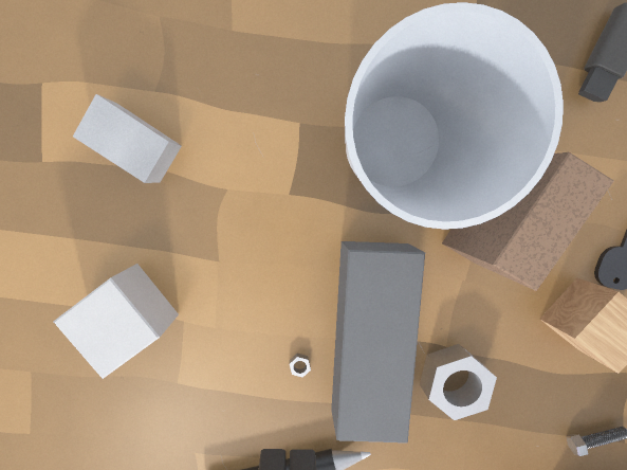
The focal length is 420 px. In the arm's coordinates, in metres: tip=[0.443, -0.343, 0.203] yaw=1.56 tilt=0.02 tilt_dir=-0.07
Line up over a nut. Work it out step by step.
Nut: pixel (301, 371)
Going straight down, the gripper lands at: (289, 313)
Gap right in the picture ≈ 0.009 m
Gap up in the picture ≈ -0.039 m
Picture right, in the arm's axes = (cos(yaw), sin(yaw)) = (cos(1.56), sin(1.56)) = (0.011, 1.000)
Picture up, in the arm's axes = (-sin(yaw), cos(yaw)) = (-1.000, 0.011)
Move = gap right · picture right + gap up · picture up = 0.009 · (0.011, 1.000) + (-0.039) · (-1.000, 0.011) = (0.039, 0.009) m
Target = tip + move = (0.443, -0.343) + (0.039, 0.009) = (0.482, -0.334) m
Distance to move = √(0.039² + 0.009²) = 0.040 m
Already lined up (within 0.02 m)? 0.040 ≥ 0.02, so no
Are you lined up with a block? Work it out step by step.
Block: pixel (375, 340)
Going straight down, the gripper lands at: (289, 313)
Gap right in the picture ≈ 0.051 m
Gap up in the picture ≈ -0.003 m
Picture right, in the arm's axes = (cos(yaw), sin(yaw)) = (cos(1.56), sin(1.56)) = (0.011, 1.000)
Picture up, in the arm's axes = (-sin(yaw), cos(yaw)) = (-1.000, 0.011)
Move = gap right · picture right + gap up · picture up = 0.051 · (0.011, 1.000) + (-0.003) · (-1.000, 0.011) = (0.004, 0.051) m
Target = tip + move = (0.443, -0.343) + (0.004, 0.051) = (0.447, -0.292) m
Distance to move = √(0.004² + 0.051²) = 0.051 m
Lined up (within 0.02 m)? 0.051 ≥ 0.02, so no
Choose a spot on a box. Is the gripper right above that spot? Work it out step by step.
Box: pixel (535, 223)
Going straight down, the gripper lands at: (289, 313)
Gap right in the picture ≈ 0.115 m
Gap up in the picture ≈ 0.068 m
Picture right, in the arm's axes = (cos(yaw), sin(yaw)) = (cos(1.56), sin(1.56)) = (0.011, 1.000)
Picture up, in the arm's axes = (-sin(yaw), cos(yaw)) = (-1.000, 0.011)
Move = gap right · picture right + gap up · picture up = 0.115 · (0.011, 1.000) + 0.068 · (-1.000, 0.011) = (-0.067, 0.116) m
Target = tip + move = (0.443, -0.343) + (-0.067, 0.116) = (0.376, -0.227) m
Distance to move = √((-0.067)² + 0.116²) = 0.134 m
Lined up (within 0.02 m)? 0.134 ≥ 0.02, so no
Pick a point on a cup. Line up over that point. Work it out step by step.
Cup: pixel (454, 115)
Going straight down, the gripper lands at: (289, 313)
Gap right in the picture ≈ 0.090 m
Gap up in the picture ≈ 0.123 m
Picture right, in the arm's axes = (cos(yaw), sin(yaw)) = (cos(1.56), sin(1.56)) = (0.011, 1.000)
Picture up, in the arm's axes = (-sin(yaw), cos(yaw)) = (-1.000, 0.011)
Move = gap right · picture right + gap up · picture up = 0.090 · (0.011, 1.000) + 0.123 · (-1.000, 0.011) = (-0.122, 0.091) m
Target = tip + move = (0.443, -0.343) + (-0.122, 0.091) = (0.321, -0.252) m
Distance to move = √((-0.122)² + 0.091²) = 0.152 m
Already lined up (within 0.02 m)? 0.152 ≥ 0.02, so no
